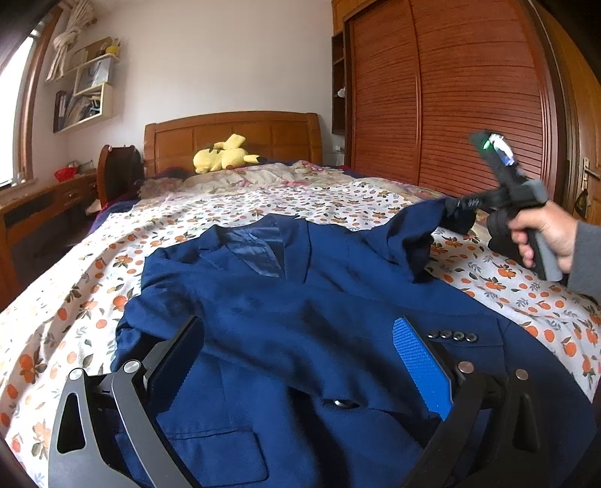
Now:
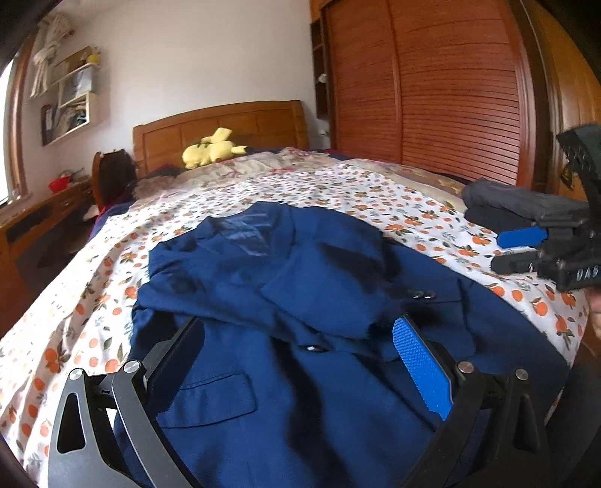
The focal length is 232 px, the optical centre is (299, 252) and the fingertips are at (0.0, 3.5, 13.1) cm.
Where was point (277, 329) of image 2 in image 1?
[295, 376]
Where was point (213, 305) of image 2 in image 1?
[212, 336]
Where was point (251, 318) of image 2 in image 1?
[260, 358]
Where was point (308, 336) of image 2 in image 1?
[334, 387]
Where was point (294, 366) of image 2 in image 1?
[317, 427]
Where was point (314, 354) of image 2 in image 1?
[341, 411]
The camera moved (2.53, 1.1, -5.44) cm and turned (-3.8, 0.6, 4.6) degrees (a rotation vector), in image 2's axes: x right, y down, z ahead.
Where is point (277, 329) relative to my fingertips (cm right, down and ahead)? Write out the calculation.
Match in image 1: (295, 376)
Lens distortion: too large to triangulate
Depth ~ 22.5 cm
Right of the camera ~ -2.2 cm
Down from the camera ~ 7.8 cm
From the fingertips = (right, down, depth) - fingertips = (-2.2, 7.8, 22.5) - (0.0, 3.5, 13.1) = (-2.2, 4.3, 9.4) cm
Between the fingers? no
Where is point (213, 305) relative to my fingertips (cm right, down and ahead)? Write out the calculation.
Match in image 1: (212, 336)
Lens distortion: too large to triangulate
Depth ~ 27.7 cm
Right of the camera ~ -11.0 cm
Down from the camera ~ 6.8 cm
From the fingertips = (right, down, depth) - fingertips = (-11.0, 6.8, 27.7) - (0.0, 3.5, 13.1) = (-11.0, 3.3, 14.6) cm
Between the fingers? no
